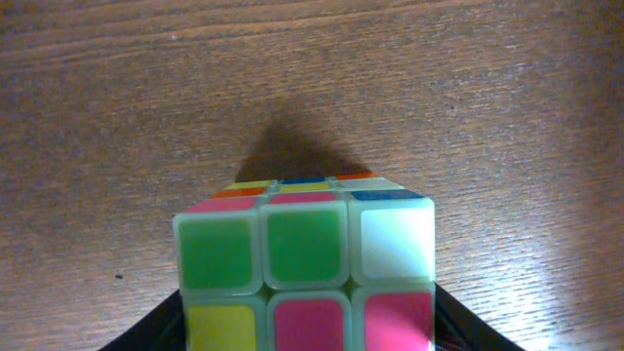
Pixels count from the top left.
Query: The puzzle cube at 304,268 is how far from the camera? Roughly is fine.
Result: 7 centimeters
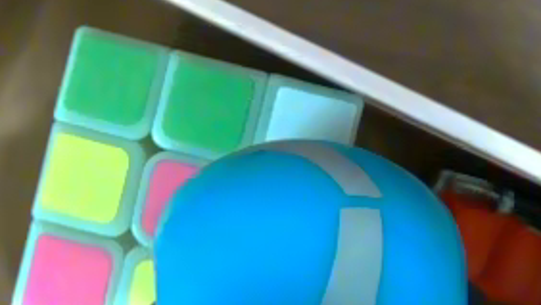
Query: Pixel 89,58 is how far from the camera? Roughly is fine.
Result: 12 centimeters
